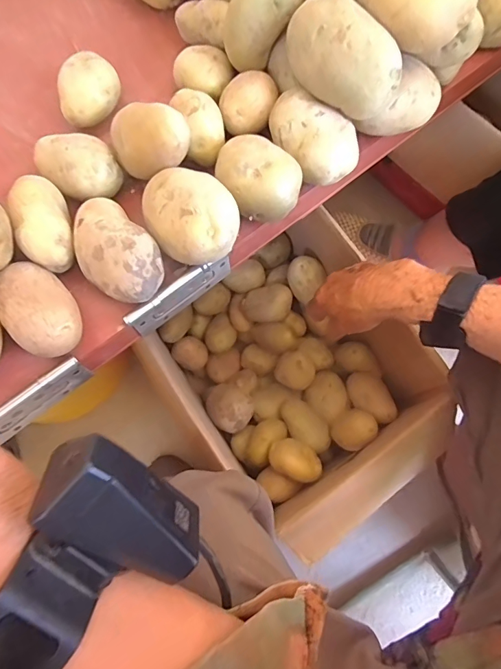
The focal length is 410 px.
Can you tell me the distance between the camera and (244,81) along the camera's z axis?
343 millimetres

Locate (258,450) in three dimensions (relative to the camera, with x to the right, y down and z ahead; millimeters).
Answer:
(10, 152, 539)

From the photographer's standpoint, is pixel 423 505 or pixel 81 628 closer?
pixel 81 628

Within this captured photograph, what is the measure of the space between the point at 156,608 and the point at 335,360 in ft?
1.591

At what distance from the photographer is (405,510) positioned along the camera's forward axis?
673 millimetres

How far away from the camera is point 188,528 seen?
17.6 cm

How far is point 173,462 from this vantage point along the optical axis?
659mm

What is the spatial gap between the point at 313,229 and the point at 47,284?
0.373 meters

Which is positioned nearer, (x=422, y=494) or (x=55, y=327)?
(x=55, y=327)

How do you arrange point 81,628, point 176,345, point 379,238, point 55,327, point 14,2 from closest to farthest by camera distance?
point 81,628, point 55,327, point 14,2, point 176,345, point 379,238

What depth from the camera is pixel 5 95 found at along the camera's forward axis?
0.392 m

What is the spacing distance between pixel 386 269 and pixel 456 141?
1.303 feet

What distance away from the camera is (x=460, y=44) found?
333mm

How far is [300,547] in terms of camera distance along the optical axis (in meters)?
0.460

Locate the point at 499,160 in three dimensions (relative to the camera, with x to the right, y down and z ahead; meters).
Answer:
(0.364, -0.254, 0.602)

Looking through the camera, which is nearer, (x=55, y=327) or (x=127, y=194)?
(x=55, y=327)

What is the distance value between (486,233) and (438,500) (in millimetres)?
414

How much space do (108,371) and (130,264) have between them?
504mm

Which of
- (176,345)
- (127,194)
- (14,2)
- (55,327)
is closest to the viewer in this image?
(55,327)

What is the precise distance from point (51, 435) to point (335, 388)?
18.70 inches

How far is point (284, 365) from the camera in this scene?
0.585 meters

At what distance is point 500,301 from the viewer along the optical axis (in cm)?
30.5

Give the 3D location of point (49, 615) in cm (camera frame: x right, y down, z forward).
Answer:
(-7.2, 10.0, 14.7)
